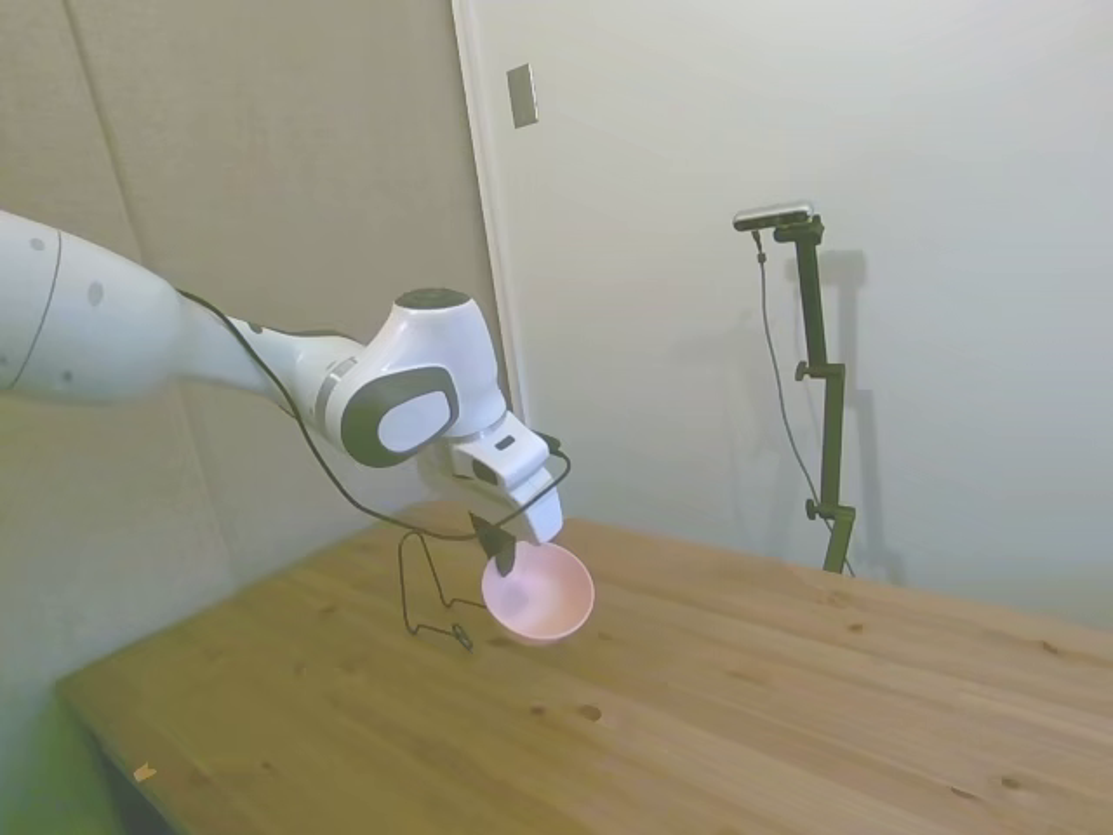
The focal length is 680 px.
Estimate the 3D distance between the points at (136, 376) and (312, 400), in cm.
17.5
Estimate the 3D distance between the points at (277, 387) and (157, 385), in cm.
16.4
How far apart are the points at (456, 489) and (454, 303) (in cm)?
23.3
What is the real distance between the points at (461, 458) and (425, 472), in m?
0.14
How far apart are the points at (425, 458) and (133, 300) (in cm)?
37.9
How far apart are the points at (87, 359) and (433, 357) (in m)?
0.26
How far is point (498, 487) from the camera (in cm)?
66.7
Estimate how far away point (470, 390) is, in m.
0.64
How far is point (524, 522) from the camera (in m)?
0.68
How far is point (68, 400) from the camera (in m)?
0.43
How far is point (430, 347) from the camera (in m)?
0.60
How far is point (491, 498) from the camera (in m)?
0.71
